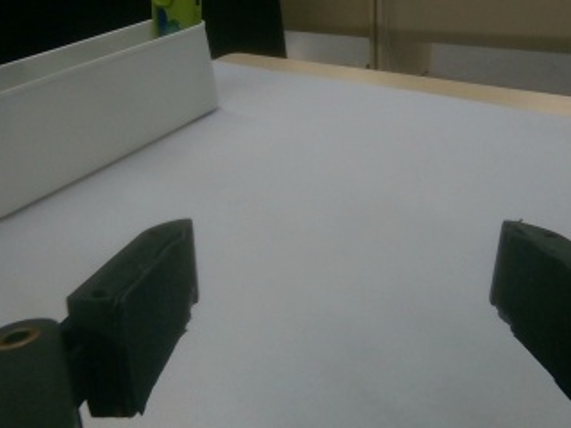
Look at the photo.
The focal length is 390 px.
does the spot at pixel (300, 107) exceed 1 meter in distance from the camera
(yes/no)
No
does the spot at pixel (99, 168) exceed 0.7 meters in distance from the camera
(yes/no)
No
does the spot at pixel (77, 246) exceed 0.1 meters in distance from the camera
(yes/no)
Yes
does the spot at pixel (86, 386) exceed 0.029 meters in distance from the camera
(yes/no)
Yes
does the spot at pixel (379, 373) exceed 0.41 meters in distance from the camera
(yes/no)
No
